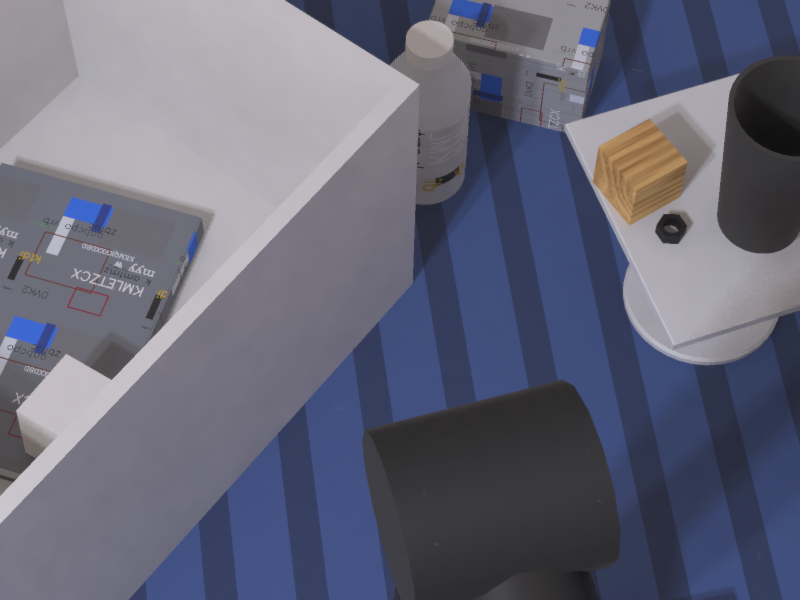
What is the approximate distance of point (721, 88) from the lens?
48.92 inches

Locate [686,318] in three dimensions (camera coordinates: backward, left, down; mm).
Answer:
(-1156, -169, 11)

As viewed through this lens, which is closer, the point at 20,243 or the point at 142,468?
the point at 142,468

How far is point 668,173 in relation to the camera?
116.3 centimetres

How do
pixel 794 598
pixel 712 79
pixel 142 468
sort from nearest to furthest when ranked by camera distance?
pixel 142 468
pixel 794 598
pixel 712 79

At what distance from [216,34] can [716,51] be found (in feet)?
1.298

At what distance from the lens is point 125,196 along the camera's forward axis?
133.8 centimetres

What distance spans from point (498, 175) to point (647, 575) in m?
0.307

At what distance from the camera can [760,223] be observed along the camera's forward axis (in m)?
1.146

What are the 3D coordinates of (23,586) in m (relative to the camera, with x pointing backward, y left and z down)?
(-1.046, 0.201, 0.153)

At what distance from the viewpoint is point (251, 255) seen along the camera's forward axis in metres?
1.060

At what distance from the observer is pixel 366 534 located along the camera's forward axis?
121.6 cm

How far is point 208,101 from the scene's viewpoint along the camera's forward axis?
4.216 feet

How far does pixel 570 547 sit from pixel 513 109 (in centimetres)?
72.1

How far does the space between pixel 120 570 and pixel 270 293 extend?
0.630 feet

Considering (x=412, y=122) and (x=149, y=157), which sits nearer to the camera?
(x=412, y=122)

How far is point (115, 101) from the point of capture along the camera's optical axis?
1.378 m
